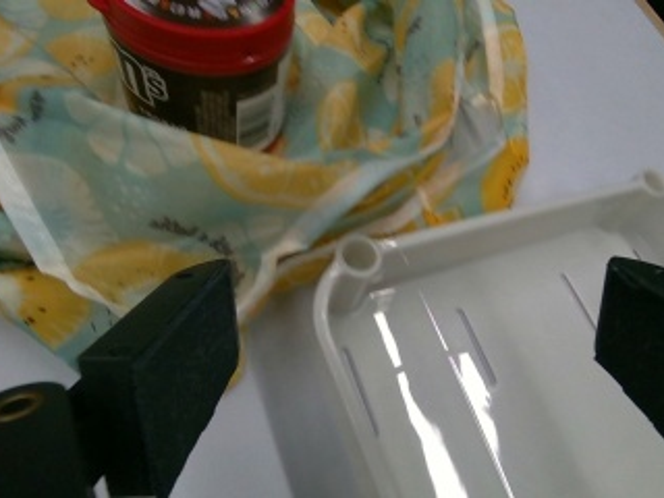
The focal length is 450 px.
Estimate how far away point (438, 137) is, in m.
0.180
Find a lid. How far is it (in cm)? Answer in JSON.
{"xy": [208, 36], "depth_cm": 13.6}
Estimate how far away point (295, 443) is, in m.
0.160
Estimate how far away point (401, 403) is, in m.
0.177
